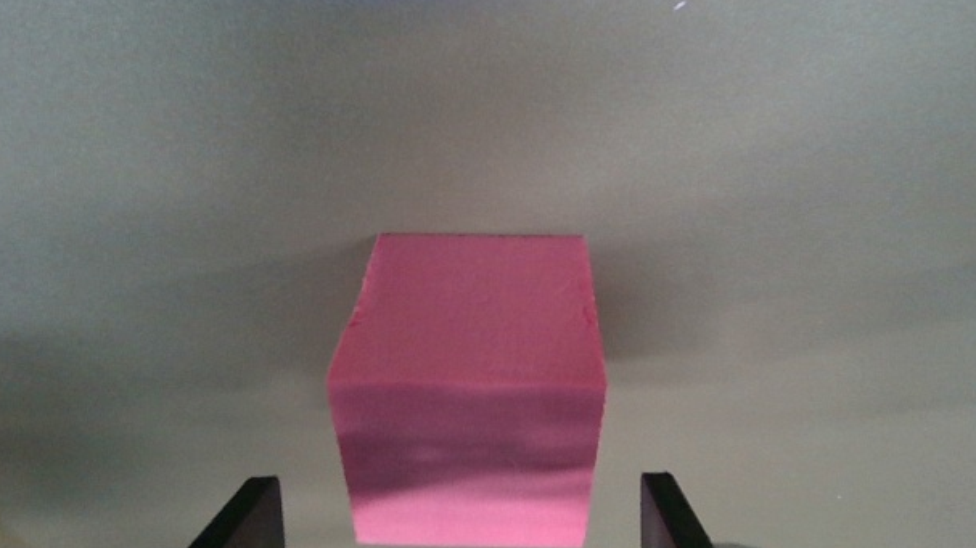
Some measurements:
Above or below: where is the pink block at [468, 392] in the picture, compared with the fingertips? above
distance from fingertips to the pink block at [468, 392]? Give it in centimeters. about 4.7 centimeters
